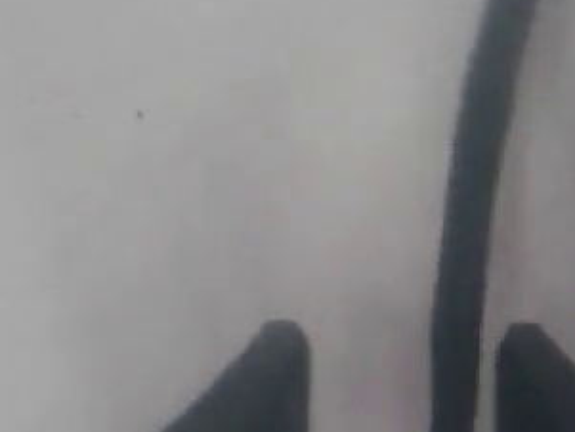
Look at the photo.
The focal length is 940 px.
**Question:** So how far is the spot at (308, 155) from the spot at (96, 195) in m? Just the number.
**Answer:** 0.042

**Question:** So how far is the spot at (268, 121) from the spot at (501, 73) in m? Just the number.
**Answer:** 0.042

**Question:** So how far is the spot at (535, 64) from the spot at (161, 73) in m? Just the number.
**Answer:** 0.067

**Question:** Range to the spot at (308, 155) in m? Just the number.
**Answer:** 0.163

